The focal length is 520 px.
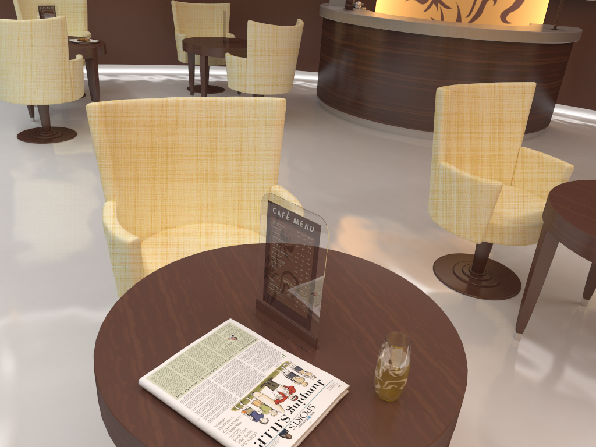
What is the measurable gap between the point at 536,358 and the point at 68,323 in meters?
2.08

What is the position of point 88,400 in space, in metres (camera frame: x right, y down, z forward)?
(-0.77, 0.65, 1.89)

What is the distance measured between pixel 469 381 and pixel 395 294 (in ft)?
3.05

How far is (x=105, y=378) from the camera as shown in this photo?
1076 millimetres

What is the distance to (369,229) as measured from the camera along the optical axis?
3327mm

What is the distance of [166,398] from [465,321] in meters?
1.84

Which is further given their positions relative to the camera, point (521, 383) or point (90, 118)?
point (521, 383)

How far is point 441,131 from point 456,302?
872 mm

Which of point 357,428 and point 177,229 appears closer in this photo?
point 357,428

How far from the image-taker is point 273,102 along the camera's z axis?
199 centimetres

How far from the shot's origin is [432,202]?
8.74ft

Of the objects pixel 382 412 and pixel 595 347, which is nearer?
pixel 382 412

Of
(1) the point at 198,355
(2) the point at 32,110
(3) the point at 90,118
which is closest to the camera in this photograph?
(1) the point at 198,355

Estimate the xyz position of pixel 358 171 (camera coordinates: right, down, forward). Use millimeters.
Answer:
(499, -431, 4273)

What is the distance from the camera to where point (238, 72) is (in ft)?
16.2

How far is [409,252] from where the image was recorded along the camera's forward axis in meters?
3.08

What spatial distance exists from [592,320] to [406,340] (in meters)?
2.00

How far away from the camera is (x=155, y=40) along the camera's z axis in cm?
714

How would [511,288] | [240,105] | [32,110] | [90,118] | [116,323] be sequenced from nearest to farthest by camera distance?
[116,323]
[90,118]
[240,105]
[511,288]
[32,110]

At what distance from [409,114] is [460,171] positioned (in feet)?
9.57

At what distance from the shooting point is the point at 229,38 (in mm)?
6027

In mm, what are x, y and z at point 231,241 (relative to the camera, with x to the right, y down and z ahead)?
(-269, 74, 2085)

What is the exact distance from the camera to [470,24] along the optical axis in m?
5.04
